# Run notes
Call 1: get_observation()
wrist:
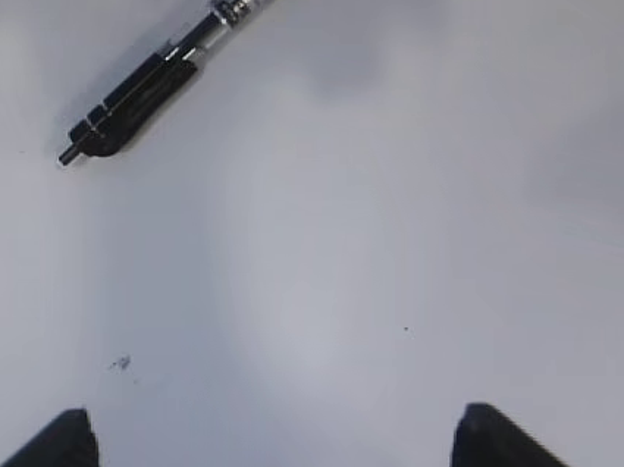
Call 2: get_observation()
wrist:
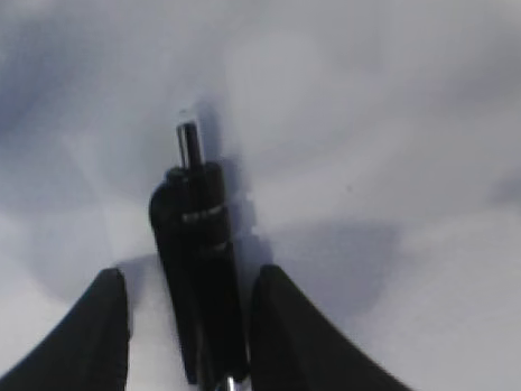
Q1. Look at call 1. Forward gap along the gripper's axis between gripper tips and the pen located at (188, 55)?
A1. 15.6 cm from the fingertips.

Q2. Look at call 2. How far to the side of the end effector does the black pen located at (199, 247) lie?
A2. Best guess: 0.3 cm right.

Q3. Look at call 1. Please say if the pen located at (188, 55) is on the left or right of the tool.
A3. From what I can see, left.

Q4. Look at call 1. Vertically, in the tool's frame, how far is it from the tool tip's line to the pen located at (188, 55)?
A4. Around 4.0 cm up, I think.

